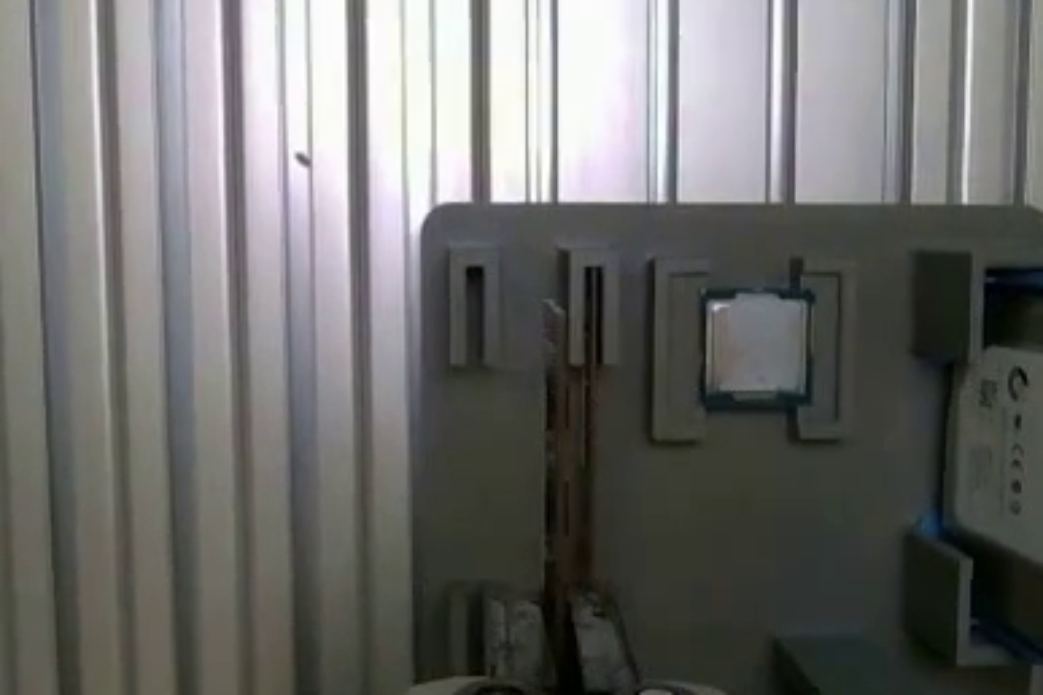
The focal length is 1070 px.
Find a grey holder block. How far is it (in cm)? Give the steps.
Pixel: (680, 278)
Edges: (679, 259), (679, 443)
Span in pixels = 443 - 259 = 184 px
Physical span ≈ 5.8 cm
Distance = focal length · physical span / span in pixels = 1070 · 5.8 / 184 = 33.7 cm
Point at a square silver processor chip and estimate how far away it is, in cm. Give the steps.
Pixel: (753, 327)
Edges: (758, 289), (758, 408)
Span in pixels = 408 - 289 = 119 px
Physical span ≈ 3.7 cm
Distance = focal length · physical span / span in pixels = 1070 · 3.7 / 119 = 33.3 cm
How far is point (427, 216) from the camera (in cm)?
33.8
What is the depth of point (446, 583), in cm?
34.7
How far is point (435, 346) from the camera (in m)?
0.34
